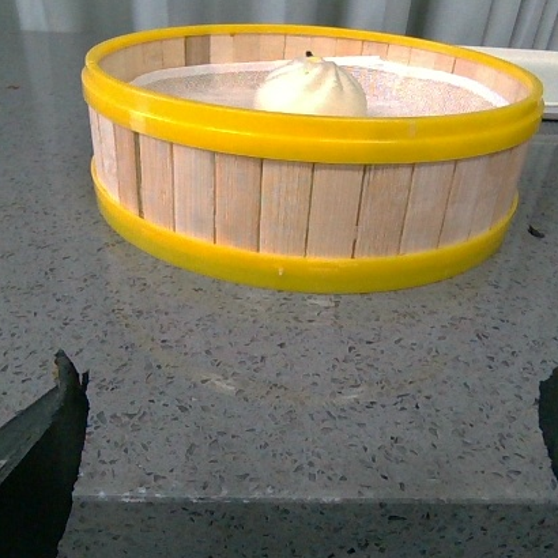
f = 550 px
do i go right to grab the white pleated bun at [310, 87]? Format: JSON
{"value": true}

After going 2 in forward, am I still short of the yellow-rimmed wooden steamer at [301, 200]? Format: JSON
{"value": true}

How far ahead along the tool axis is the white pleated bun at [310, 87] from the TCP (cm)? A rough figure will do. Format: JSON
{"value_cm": 19}

